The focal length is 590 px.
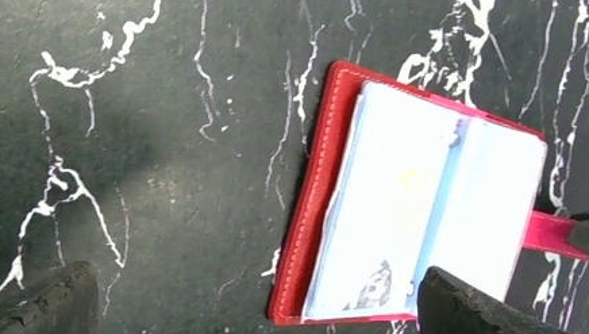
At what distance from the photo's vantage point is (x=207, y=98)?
191 millimetres

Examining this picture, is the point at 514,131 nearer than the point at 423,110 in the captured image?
No

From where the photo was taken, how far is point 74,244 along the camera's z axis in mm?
172

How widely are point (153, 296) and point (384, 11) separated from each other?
0.138 meters

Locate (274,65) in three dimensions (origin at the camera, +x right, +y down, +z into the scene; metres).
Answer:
(-0.007, -0.035, 0.204)

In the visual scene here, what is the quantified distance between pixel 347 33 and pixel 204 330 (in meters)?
0.122

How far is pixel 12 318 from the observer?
9.9cm

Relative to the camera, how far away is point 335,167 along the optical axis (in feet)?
0.741

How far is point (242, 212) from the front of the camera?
209 mm

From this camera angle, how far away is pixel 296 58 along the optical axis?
21.0 centimetres

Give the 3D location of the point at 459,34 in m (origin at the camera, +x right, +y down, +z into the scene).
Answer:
(0.072, -0.057, 0.263)

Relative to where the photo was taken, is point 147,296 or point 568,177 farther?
point 568,177

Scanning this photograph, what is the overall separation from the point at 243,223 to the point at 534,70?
18.3cm

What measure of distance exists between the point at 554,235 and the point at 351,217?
151mm

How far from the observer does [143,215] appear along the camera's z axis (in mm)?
185

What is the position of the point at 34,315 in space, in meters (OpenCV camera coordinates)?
(-0.049, 0.028, 0.105)

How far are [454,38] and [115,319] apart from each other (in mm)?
182

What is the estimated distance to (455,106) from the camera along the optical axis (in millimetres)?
265

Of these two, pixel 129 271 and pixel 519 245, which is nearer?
pixel 129 271

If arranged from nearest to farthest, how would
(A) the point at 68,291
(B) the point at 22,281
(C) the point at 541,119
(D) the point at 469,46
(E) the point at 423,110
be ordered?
(A) the point at 68,291
(B) the point at 22,281
(E) the point at 423,110
(D) the point at 469,46
(C) the point at 541,119

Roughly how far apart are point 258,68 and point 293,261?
0.075 metres

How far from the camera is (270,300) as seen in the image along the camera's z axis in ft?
0.741

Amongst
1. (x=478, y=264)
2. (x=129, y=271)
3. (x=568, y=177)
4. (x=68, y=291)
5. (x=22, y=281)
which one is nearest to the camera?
(x=68, y=291)
